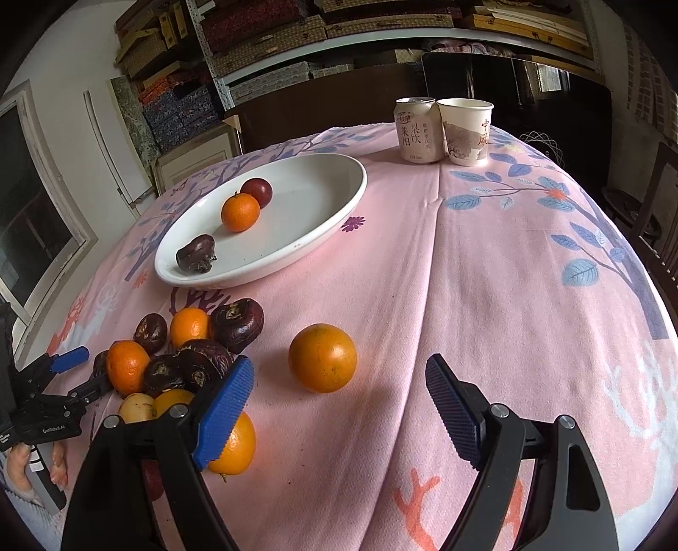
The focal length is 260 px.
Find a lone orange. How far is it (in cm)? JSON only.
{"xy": [323, 357], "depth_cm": 12.3}
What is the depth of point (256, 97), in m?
0.947
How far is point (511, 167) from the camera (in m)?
0.249
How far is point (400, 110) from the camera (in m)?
0.272
